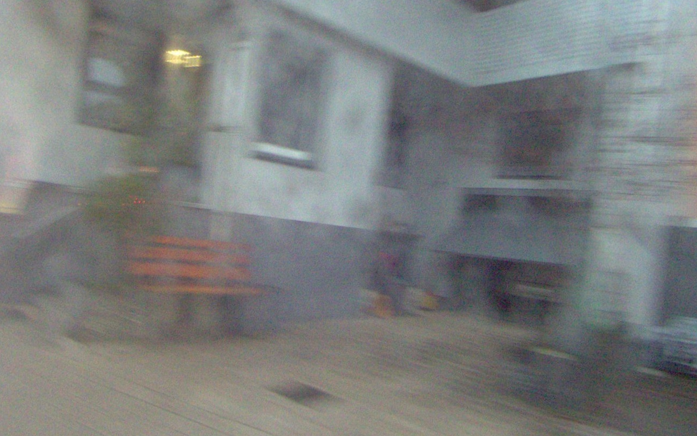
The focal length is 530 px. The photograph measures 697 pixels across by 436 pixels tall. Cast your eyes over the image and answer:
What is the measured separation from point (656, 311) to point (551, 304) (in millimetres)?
1828

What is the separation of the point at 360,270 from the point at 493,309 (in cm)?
438

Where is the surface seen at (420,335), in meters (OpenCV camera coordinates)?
(0.98, 1.55, 7.40)

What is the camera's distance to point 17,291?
5.97 meters

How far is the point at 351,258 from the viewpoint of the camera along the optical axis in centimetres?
774

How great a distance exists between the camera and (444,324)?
8458mm

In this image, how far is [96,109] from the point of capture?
6739mm

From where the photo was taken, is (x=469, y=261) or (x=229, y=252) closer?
(x=229, y=252)

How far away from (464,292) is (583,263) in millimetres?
5254

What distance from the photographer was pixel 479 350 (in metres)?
6.95

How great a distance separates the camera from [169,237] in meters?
5.56

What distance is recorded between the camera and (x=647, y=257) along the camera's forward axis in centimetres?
727

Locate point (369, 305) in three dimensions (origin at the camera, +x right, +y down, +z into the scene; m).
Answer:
(0.31, 1.27, 8.09)

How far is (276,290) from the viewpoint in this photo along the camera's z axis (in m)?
6.63

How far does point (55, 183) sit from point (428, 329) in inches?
213

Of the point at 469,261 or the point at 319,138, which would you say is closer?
the point at 319,138

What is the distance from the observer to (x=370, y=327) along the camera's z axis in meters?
7.68

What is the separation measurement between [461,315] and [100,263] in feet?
20.7

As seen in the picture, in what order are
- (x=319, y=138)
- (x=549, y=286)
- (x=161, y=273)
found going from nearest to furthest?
(x=161, y=273), (x=319, y=138), (x=549, y=286)

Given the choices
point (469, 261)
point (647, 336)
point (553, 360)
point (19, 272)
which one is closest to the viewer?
point (553, 360)

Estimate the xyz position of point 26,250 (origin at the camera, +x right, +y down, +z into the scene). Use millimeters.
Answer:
(-3823, 363, 6028)

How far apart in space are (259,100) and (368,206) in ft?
7.62
